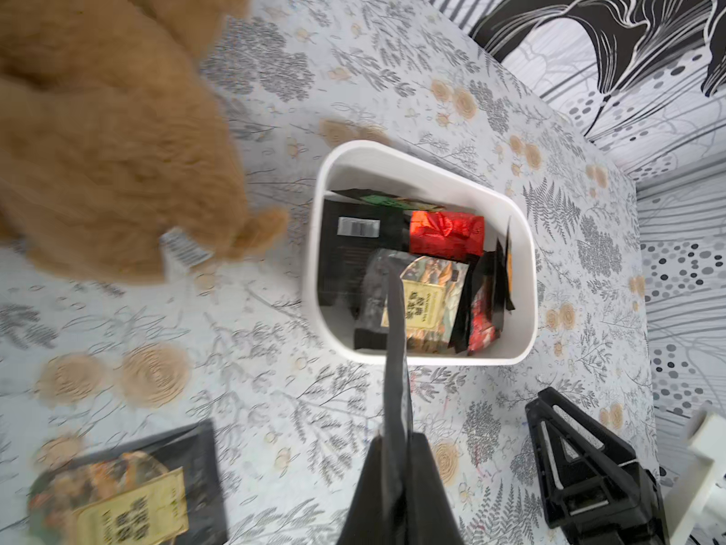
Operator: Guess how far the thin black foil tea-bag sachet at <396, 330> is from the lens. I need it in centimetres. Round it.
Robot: 11 centimetres.
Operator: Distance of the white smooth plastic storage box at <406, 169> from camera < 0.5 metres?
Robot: Yes.
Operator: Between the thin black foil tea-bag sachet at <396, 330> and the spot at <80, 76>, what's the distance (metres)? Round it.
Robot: 0.16 metres.
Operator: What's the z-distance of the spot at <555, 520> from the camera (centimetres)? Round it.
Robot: 21 centimetres.
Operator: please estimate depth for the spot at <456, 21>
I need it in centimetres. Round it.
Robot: 43 centimetres.
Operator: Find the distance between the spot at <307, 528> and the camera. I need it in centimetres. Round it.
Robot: 24 centimetres.
